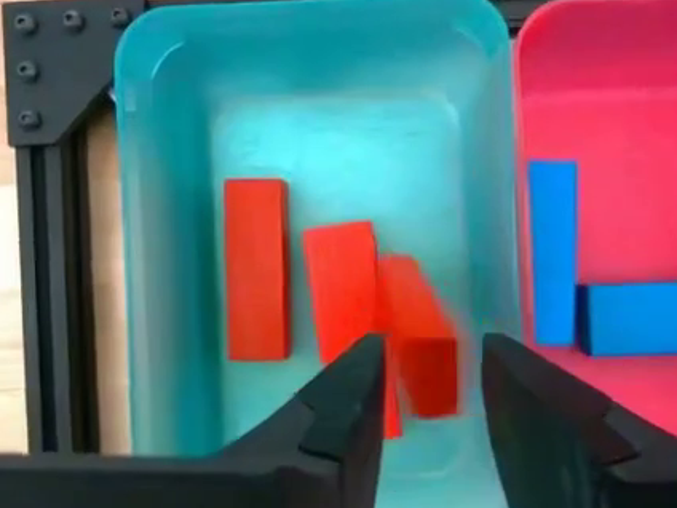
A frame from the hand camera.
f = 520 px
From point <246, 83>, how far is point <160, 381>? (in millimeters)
127 millimeters.
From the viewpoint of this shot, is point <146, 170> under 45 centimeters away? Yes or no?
Yes.
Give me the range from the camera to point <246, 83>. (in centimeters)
22.6 centimeters.
